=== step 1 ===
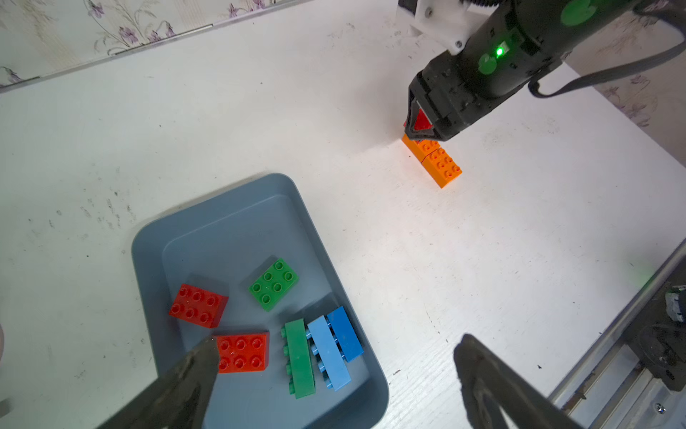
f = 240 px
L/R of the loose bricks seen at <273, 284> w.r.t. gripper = Left
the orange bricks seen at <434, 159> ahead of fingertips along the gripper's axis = 28.5 centimeters
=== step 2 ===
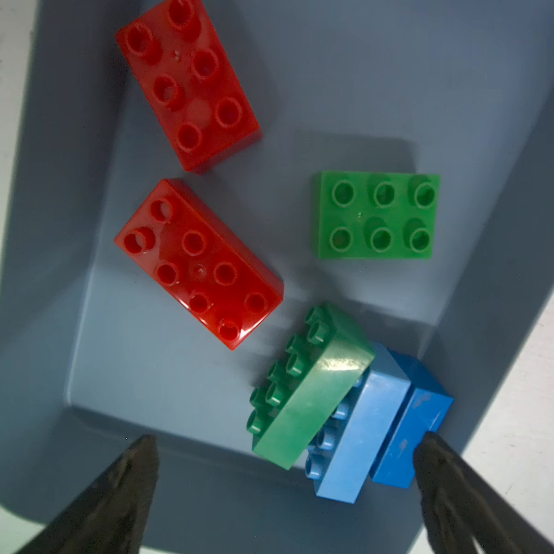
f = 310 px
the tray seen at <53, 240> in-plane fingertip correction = 9.0 centimeters left, then 4.5 centimeters up
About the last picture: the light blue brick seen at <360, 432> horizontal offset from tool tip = 3.0 centimeters right
